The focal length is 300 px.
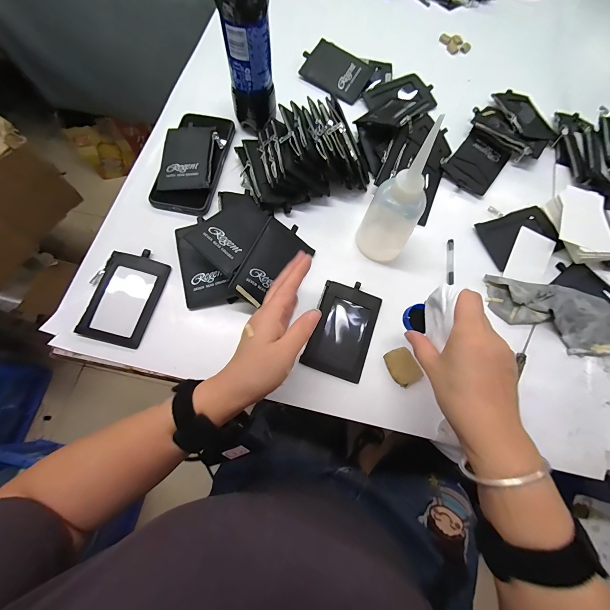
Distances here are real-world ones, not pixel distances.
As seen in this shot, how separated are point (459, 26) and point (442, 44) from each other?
0.074 m

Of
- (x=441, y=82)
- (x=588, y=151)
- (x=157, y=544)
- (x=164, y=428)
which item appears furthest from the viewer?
(x=441, y=82)

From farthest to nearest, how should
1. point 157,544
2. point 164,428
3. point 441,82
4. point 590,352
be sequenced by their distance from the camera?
1. point 441,82
2. point 590,352
3. point 164,428
4. point 157,544

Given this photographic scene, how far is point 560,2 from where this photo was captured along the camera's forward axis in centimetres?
63.5

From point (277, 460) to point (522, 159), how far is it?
1.969ft

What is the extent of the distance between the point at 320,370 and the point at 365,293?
113mm

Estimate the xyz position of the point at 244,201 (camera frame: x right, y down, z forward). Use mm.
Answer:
(-80, -137, 392)

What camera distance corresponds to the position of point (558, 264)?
15.94 inches

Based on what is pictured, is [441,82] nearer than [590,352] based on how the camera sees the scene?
No

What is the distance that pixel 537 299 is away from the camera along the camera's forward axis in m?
0.374

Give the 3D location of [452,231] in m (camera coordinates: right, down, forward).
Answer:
(0.206, -0.103, 0.414)

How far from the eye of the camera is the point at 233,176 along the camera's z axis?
0.439 m

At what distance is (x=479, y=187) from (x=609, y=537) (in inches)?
28.00

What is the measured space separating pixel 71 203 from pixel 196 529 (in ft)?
2.633

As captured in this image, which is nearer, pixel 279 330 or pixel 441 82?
pixel 279 330

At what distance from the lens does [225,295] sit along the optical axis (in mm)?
361

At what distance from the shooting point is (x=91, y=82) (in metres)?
1.020

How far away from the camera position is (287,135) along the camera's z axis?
38.8 centimetres

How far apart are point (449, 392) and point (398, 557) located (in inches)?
11.94

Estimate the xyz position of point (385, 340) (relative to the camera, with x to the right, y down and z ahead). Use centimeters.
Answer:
(9.7, 4.3, 35.9)

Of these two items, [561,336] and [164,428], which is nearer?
[164,428]

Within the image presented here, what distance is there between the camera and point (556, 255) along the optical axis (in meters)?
0.410

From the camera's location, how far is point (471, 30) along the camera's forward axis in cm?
57.6
